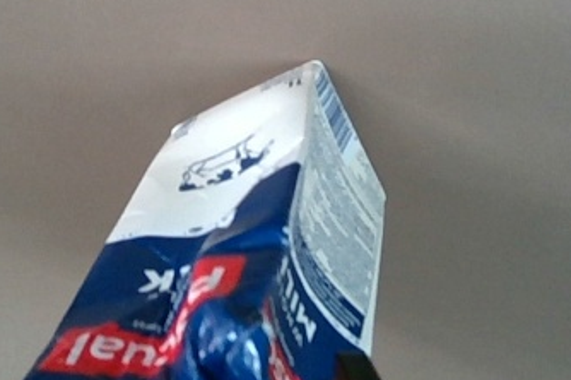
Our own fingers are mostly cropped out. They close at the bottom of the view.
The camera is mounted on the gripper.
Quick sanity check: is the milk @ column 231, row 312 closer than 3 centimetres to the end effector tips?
No
